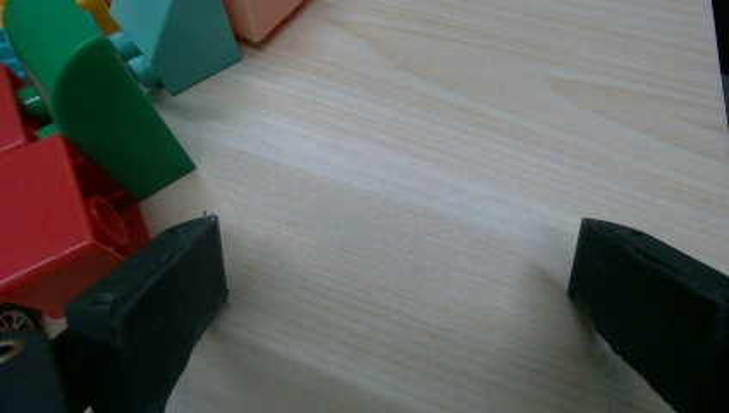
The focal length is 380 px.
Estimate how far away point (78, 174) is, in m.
0.083
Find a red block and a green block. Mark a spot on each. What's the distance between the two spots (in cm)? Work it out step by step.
Red block: at (71, 221), depth ≈ 7.3 cm
Green block: at (105, 116), depth ≈ 8.6 cm
Offset across the image ≈ 2.4 cm
Depth offset = 8.6 - 7.3 = 1.3 cm
Total distance = √(offset across the image² + depth offset²) = √(2.4² + 1.3²) = 2.7 cm
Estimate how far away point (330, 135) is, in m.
0.123
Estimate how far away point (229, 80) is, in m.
0.134
